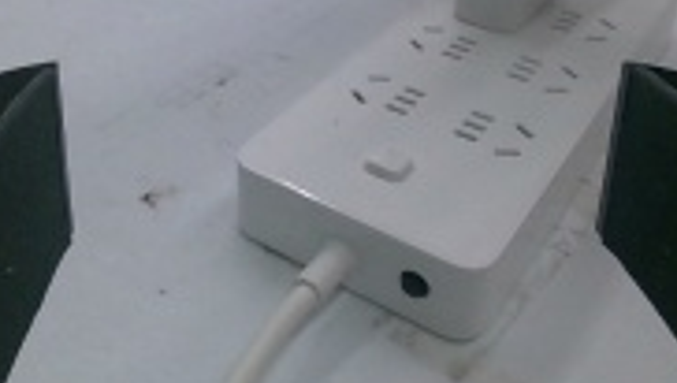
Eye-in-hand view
Estimate how far from the lens the strip located at 444,124 is. (Unit: cm) A rough figure will do. Format: JSON
Answer: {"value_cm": 27}
What distance separates point 437,329 from the camera (cm)? A rough figure will do. Format: JSON
Answer: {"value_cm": 24}
From this vantage point, how far off is point 537,198 (cm)? A rough figure will do. Format: JSON
Answer: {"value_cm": 24}
Quick one: depth of point 340,355 (cm)? A rough figure will do. Format: JSON
Answer: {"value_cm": 23}
I'm trying to tell which is farther from the camera, point 544,5 or point 548,381. Format: JSON
Answer: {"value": "point 544,5"}
distance camera point 325,381
(Unit: cm) A rough figure will do. Format: JSON
Answer: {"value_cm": 23}
